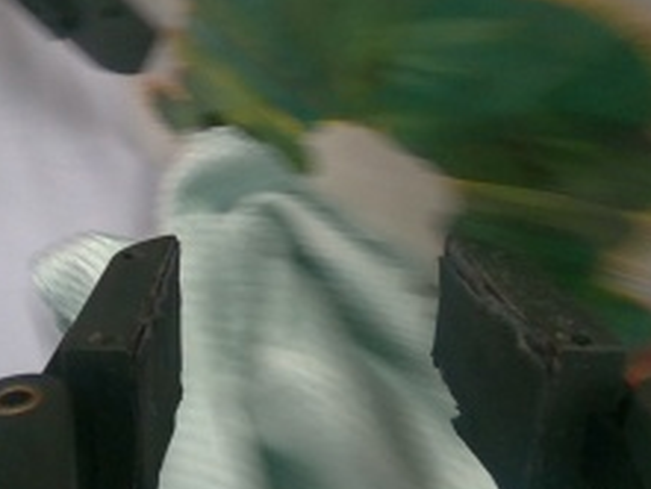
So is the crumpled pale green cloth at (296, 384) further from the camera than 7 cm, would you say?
Yes.

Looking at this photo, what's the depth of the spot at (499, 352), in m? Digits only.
0.084

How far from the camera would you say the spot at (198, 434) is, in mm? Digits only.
138

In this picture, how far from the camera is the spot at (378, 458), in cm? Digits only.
14.0

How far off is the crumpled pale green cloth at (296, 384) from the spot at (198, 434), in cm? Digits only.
2.5

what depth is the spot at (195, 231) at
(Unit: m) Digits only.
0.157

